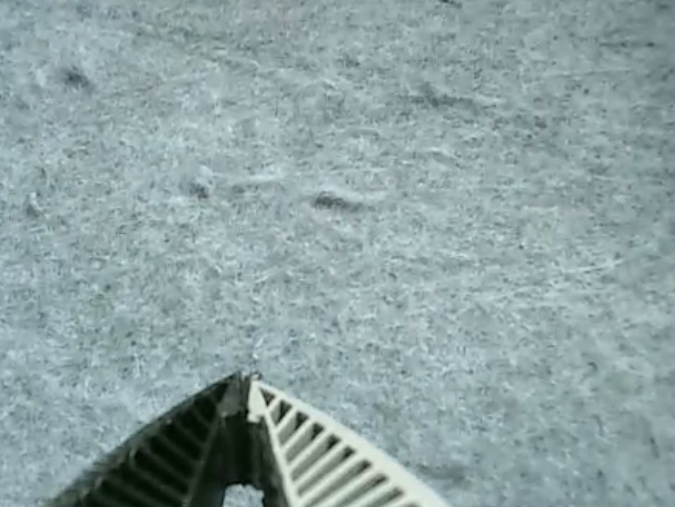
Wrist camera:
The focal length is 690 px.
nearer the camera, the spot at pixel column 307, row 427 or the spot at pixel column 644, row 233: the spot at pixel column 307, row 427
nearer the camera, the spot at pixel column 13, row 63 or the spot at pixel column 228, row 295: the spot at pixel column 228, row 295
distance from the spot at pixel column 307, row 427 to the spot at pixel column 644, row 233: 11.1 centimetres
